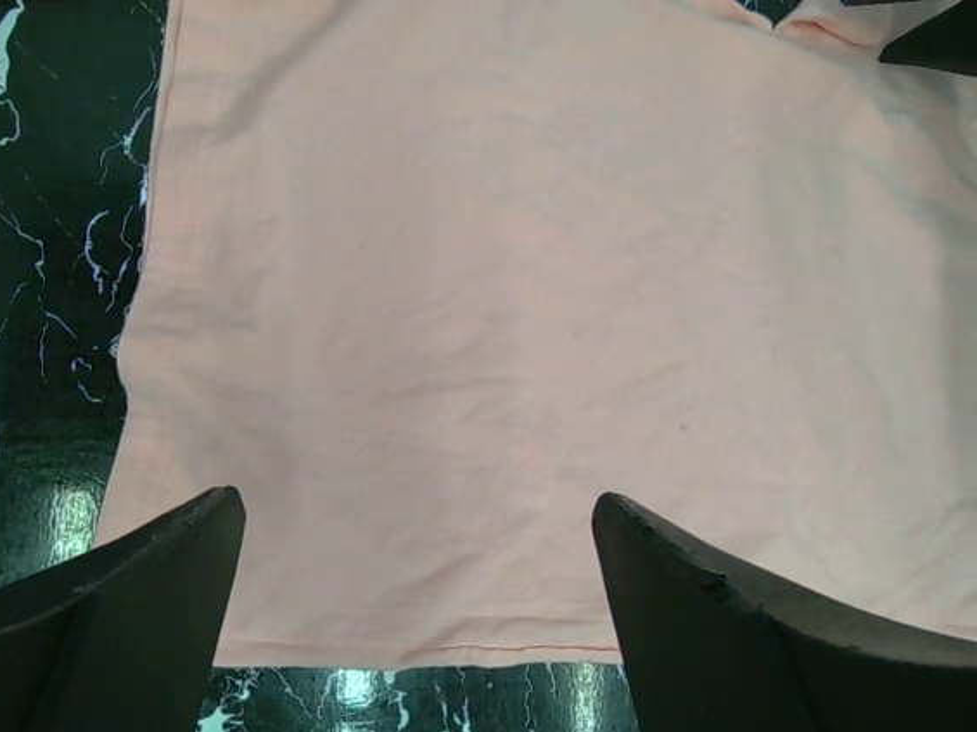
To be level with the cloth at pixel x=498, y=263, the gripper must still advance 23 centimetres.
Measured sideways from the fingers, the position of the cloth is 4 centimetres right.
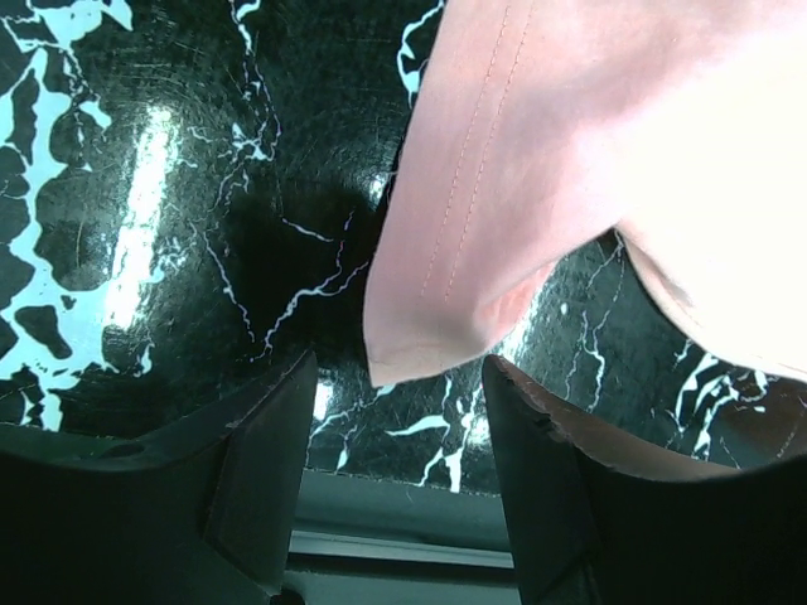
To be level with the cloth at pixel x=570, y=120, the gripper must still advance 5 centimetres.
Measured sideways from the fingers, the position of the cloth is 5 centimetres right.
